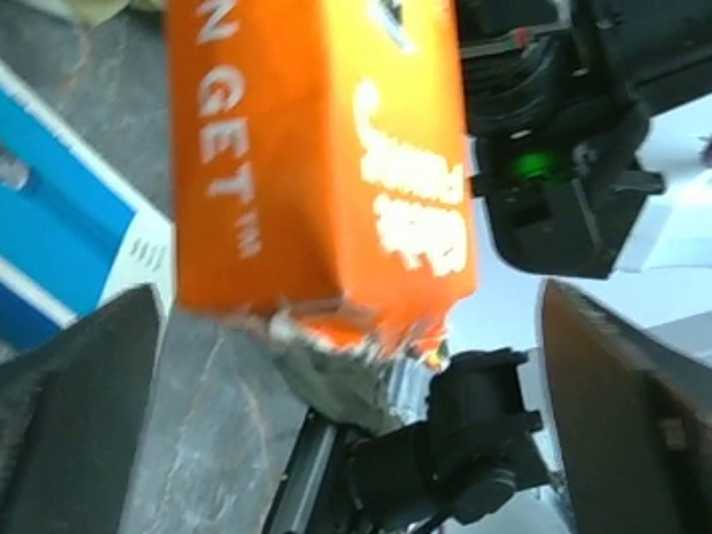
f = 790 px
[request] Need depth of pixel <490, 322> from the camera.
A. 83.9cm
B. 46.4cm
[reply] A
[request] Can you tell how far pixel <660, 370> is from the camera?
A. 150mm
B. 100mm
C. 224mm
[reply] B
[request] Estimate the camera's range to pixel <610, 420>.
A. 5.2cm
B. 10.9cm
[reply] B
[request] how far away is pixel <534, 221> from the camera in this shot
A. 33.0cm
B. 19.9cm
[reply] A
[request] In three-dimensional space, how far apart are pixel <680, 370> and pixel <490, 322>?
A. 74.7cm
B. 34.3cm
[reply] A
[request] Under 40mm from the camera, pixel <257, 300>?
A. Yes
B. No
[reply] B
